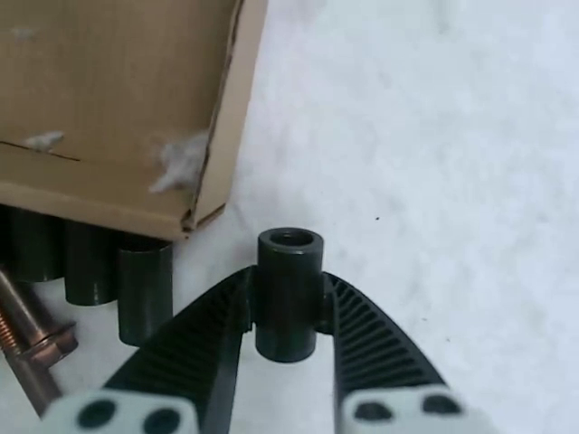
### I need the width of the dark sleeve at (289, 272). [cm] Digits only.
1.9

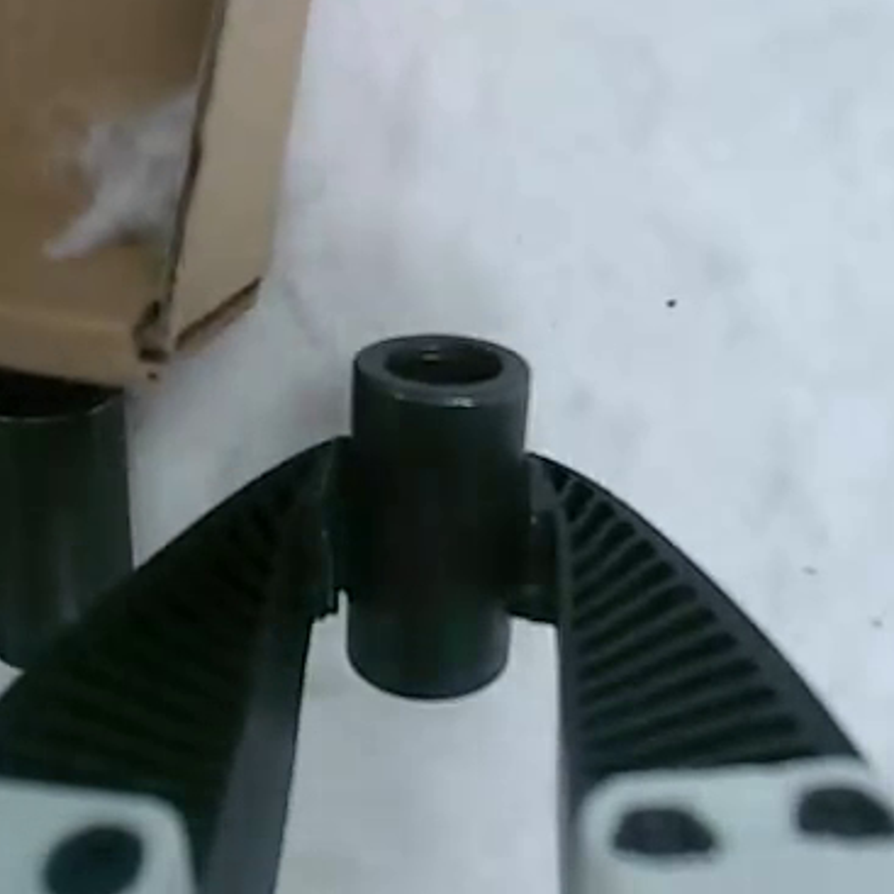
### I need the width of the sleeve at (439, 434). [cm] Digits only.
2.1

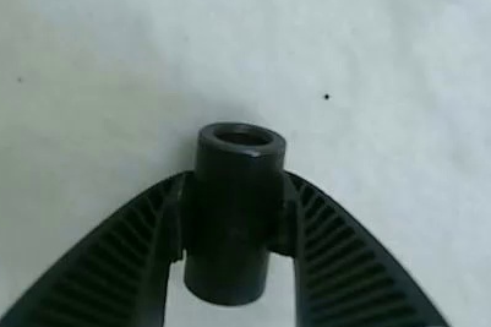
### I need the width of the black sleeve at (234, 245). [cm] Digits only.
2.2

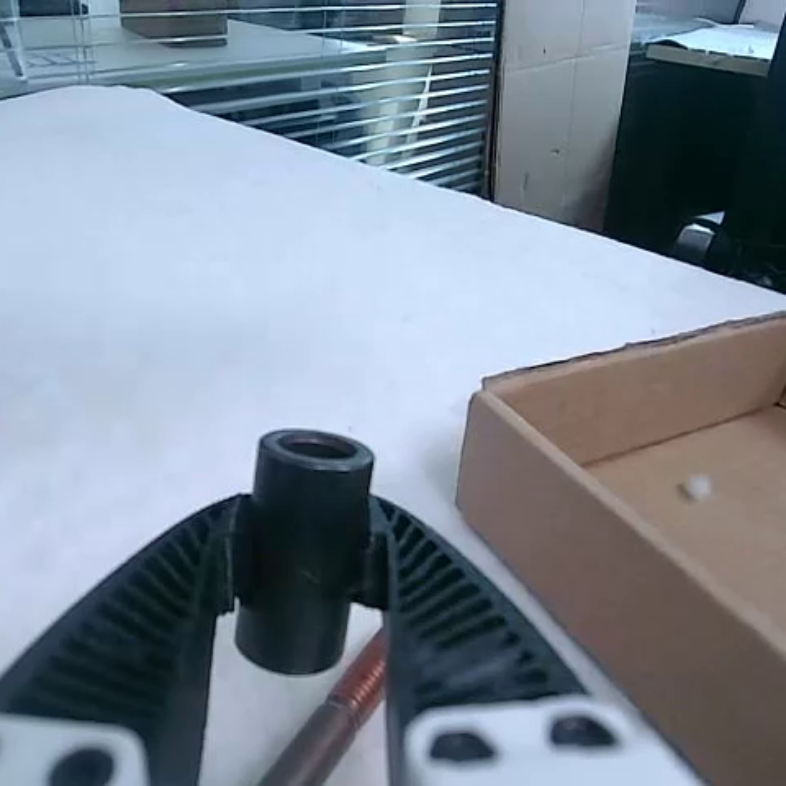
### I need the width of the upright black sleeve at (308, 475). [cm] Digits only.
2.2

